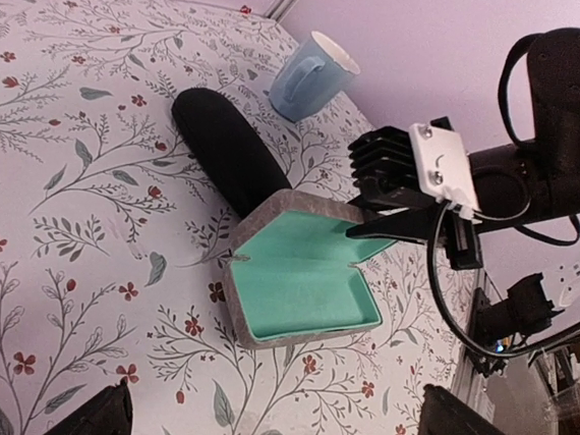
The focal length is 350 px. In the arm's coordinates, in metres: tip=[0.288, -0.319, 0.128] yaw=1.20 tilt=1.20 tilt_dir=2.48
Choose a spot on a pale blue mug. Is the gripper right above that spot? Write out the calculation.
Pale blue mug: at (320, 68)
Spot straight below the gripper: (148, 428)
Offset right in the picture ≈ 0.084 m
Offset up in the picture ≈ 0.366 m
Picture right, in the arm's axes = (cos(yaw), sin(yaw)) = (cos(1.20), sin(1.20)) = (0.362, 0.932)
Picture up, in the arm's axes = (-sin(yaw), cos(yaw)) = (-0.932, 0.362)
Move = offset right · picture right + offset up · picture up = 0.084 · (0.362, 0.932) + 0.366 · (-0.932, 0.362) = (-0.311, 0.211) m
Goal = tip + move = (0.288, -0.319) + (-0.311, 0.211) = (-0.023, -0.108) m
Distance to move = √((-0.311)² + 0.211²) = 0.376 m
Lined up (within 0.02 m)? 0.376 ≥ 0.02, so no
